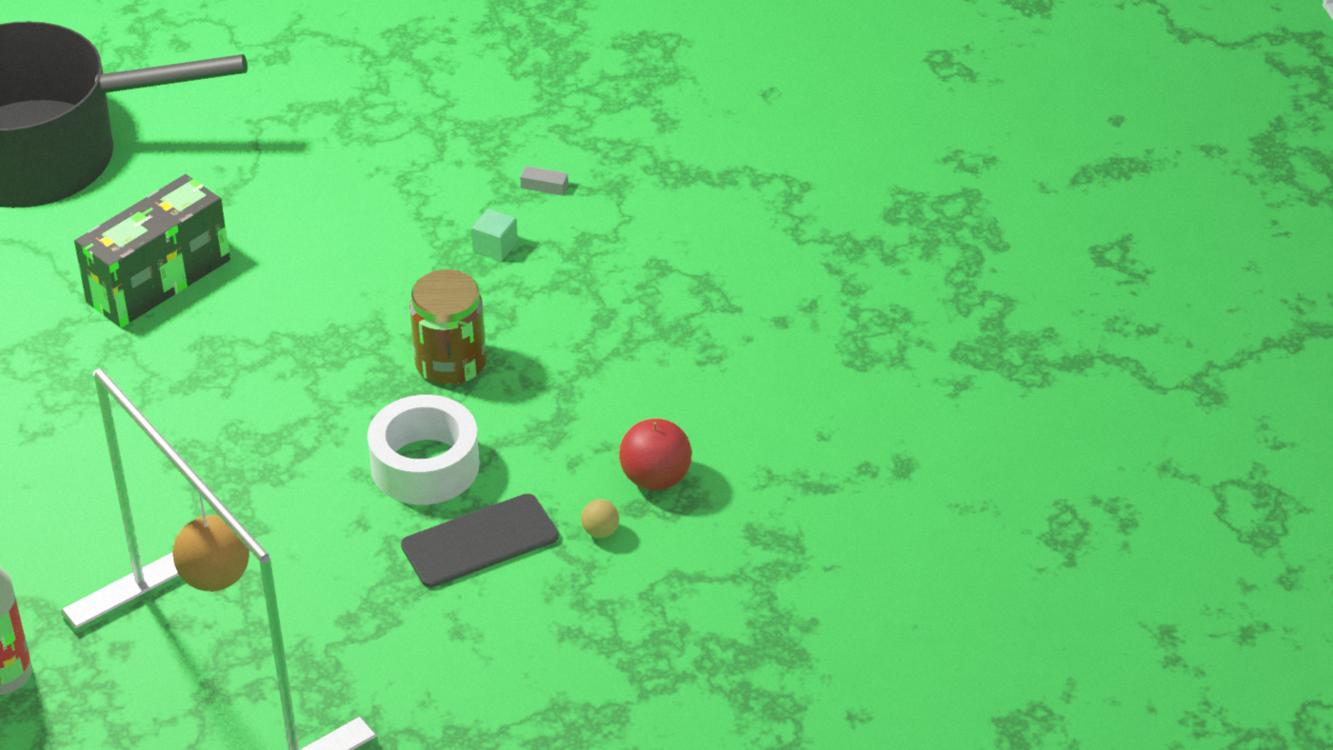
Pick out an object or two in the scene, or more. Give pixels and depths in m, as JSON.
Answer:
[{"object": "block", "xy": [494, 234], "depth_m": 3.239}]

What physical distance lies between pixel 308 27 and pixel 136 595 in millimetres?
937

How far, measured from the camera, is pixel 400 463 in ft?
9.739

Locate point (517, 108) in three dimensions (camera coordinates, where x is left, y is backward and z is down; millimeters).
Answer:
(175, -3456, -312)

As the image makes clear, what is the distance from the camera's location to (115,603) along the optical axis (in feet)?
9.462

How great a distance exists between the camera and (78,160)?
3.327 m

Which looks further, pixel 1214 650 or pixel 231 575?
pixel 1214 650

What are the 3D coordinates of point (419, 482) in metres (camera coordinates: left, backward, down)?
(0.249, -2.971, 0.108)

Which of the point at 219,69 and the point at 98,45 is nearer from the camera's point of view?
the point at 219,69

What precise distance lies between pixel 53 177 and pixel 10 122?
161 mm

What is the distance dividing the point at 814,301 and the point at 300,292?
562mm

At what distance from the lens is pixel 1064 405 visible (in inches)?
121.59

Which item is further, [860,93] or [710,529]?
[860,93]

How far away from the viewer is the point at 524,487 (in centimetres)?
301.0

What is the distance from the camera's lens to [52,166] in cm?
330.7

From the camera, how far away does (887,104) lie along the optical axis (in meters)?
3.456

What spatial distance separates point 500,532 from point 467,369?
0.227m

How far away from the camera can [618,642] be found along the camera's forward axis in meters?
2.857
